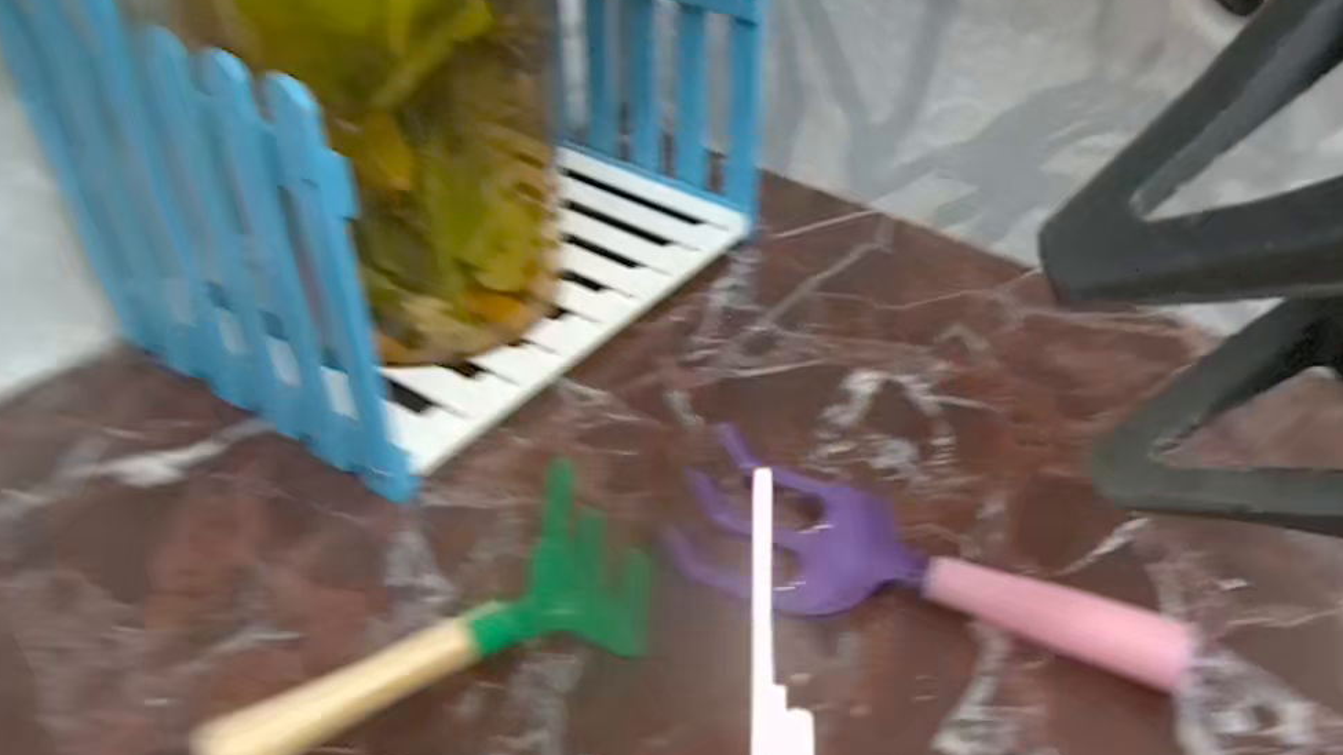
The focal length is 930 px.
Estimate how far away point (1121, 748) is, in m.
0.34
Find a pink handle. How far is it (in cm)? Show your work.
Pixel: (1106, 634)
Endpoints: (929, 569), (1188, 662)
Apparent size = sqrt((1188 - 929)^2 + (662 - 569)^2) = 275 px
True size: about 10.2 cm
Depth = focal length * true size / apparent size = 930 * 10.2 / 275 = 34.5 cm
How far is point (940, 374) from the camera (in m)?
0.51
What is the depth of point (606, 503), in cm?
41.9
